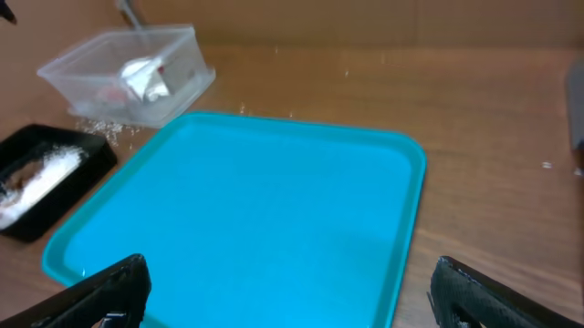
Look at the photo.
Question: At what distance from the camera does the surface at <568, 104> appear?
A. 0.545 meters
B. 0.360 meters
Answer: B. 0.360 meters

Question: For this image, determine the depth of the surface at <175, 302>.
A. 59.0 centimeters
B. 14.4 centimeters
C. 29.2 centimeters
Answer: C. 29.2 centimeters

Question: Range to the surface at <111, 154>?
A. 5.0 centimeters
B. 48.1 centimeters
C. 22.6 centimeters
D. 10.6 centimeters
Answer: B. 48.1 centimeters

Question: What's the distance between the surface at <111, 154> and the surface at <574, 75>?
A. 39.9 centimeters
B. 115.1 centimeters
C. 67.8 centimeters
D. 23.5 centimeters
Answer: C. 67.8 centimeters

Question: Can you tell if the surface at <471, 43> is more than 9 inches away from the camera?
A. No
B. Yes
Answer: B. Yes

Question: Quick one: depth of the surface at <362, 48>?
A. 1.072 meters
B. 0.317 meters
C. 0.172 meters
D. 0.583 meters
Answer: D. 0.583 meters

